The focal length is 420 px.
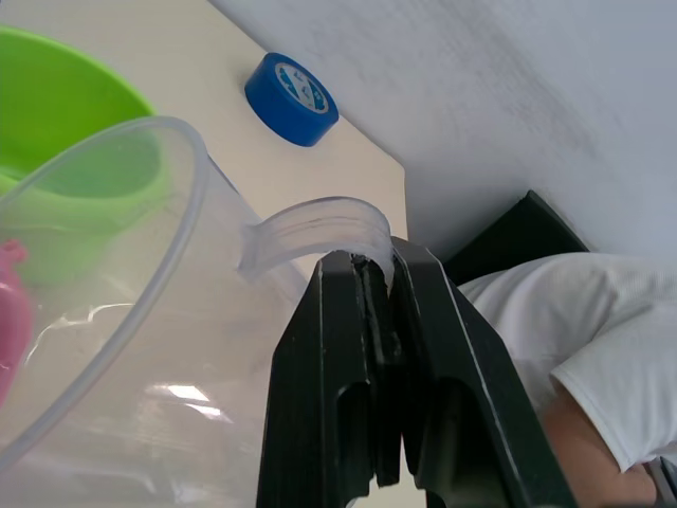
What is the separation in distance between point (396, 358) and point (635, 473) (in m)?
0.65

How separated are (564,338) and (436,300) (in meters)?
0.62

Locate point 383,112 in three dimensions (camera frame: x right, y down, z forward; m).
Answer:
(0.077, -0.230, 0.698)

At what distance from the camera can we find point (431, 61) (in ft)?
2.09

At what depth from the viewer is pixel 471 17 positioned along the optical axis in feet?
1.95

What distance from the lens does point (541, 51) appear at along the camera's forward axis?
0.62 m

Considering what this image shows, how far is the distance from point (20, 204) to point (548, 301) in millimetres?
665

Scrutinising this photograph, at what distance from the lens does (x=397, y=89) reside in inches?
26.36

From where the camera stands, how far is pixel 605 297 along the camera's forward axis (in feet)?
1.93

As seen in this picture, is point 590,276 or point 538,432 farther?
point 590,276

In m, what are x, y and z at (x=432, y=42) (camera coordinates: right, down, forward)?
(0.141, -0.309, 0.618)

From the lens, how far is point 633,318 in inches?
21.83

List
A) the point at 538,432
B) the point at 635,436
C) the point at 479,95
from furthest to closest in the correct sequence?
the point at 479,95
the point at 635,436
the point at 538,432

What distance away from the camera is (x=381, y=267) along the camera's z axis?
77mm

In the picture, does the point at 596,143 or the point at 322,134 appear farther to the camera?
the point at 596,143

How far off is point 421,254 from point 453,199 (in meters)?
0.78

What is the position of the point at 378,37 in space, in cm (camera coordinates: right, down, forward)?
(6.0, -31.5, 61.5)

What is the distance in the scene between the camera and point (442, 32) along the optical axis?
1.997ft

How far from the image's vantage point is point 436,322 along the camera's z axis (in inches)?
2.49

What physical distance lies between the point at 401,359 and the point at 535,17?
691mm

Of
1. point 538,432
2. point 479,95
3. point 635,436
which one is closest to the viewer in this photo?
point 538,432

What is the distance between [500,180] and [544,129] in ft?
0.38
